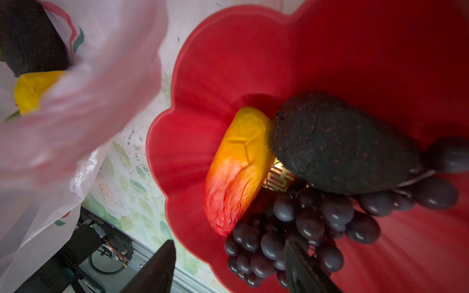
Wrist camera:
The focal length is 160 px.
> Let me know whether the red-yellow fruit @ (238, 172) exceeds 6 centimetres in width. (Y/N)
N
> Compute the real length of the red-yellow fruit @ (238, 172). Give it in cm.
11.4 centimetres
